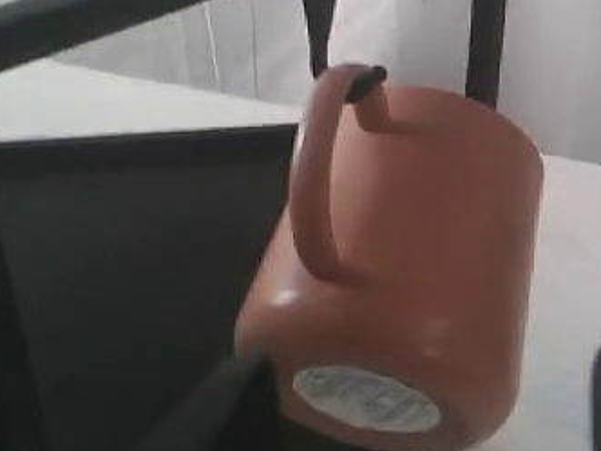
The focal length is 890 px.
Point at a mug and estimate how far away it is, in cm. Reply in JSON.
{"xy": [382, 308], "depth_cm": 25.2}
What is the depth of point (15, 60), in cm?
18.0
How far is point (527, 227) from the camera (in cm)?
30.1
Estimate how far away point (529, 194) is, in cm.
30.6
